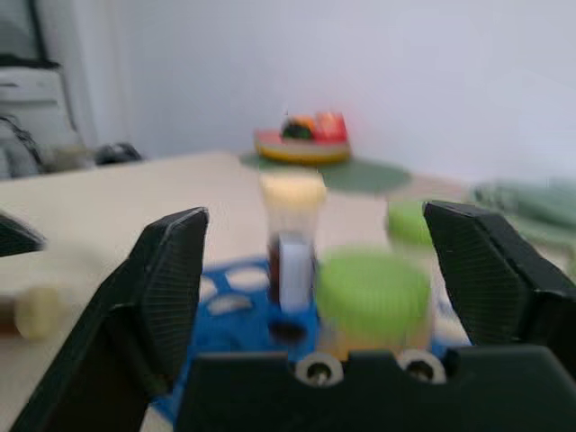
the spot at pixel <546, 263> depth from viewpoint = 64 mm
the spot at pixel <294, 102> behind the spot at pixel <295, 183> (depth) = 598 mm
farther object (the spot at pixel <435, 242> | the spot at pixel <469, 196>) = the spot at pixel <469, 196>
